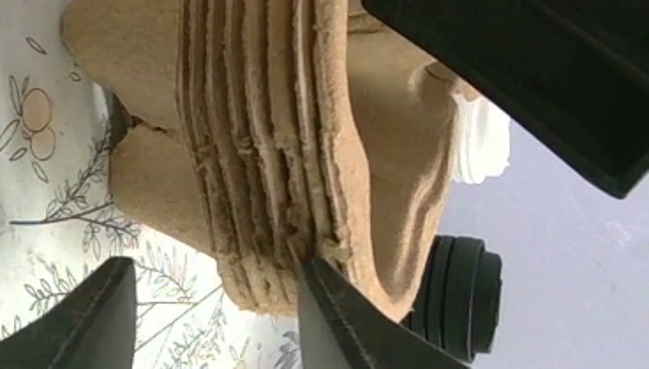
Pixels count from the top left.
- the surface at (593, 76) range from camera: 7 inches
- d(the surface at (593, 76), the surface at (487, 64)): 1 inch
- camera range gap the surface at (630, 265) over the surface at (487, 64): 21 inches
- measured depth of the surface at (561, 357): 29 inches
